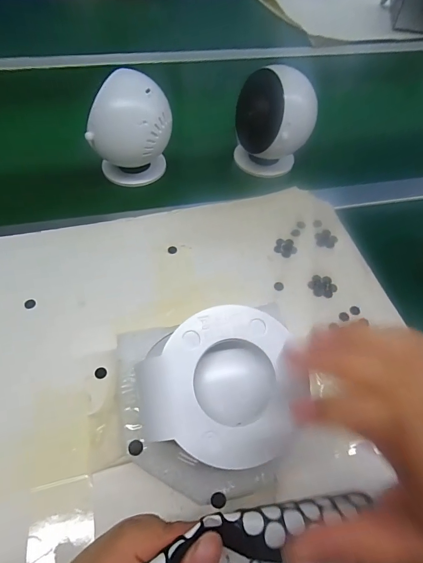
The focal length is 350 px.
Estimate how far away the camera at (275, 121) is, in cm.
46.5
